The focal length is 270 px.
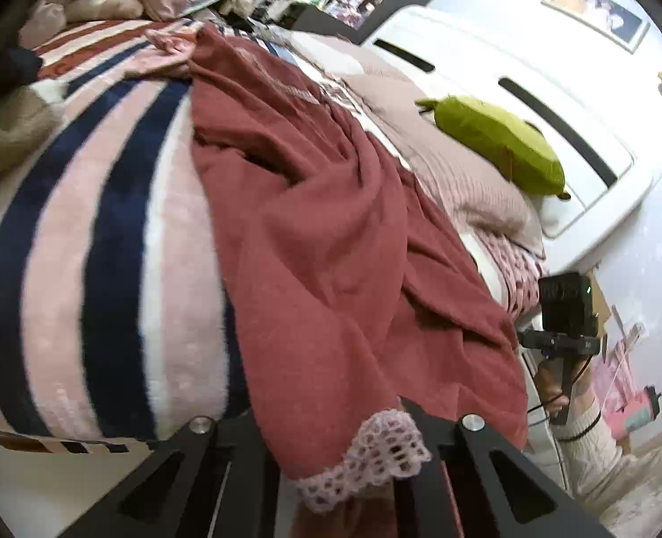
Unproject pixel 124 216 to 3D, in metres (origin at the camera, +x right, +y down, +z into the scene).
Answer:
(-0.116, -0.031, 0.119)

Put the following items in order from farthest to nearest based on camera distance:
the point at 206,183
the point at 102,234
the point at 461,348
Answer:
1. the point at 461,348
2. the point at 206,183
3. the point at 102,234

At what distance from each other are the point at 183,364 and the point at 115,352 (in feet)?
0.113

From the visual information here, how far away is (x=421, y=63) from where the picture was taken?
35.89 inches

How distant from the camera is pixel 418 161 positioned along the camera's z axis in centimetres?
45.1

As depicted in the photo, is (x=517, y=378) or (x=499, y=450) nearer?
(x=499, y=450)

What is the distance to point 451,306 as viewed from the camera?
0.203 m

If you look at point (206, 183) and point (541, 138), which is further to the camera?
point (541, 138)

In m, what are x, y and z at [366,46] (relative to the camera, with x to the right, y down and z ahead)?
(0.197, -1.282, 1.170)

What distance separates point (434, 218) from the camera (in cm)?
29.9

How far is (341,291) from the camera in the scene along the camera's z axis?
0.164 m

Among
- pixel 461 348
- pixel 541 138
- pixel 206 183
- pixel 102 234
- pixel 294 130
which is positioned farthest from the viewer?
pixel 541 138

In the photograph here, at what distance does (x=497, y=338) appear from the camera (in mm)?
194

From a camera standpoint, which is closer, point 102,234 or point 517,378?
point 102,234

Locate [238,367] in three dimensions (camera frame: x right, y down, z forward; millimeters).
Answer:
(-46, 49, 125)

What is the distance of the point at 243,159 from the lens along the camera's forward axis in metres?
0.183

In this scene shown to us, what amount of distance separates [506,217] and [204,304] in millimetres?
553

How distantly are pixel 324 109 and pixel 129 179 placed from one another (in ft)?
0.860

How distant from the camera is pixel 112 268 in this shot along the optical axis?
4.04 inches

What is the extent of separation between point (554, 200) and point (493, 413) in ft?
2.417

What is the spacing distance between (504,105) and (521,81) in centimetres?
13.7

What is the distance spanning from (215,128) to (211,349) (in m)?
0.168

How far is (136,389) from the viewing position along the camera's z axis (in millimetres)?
93
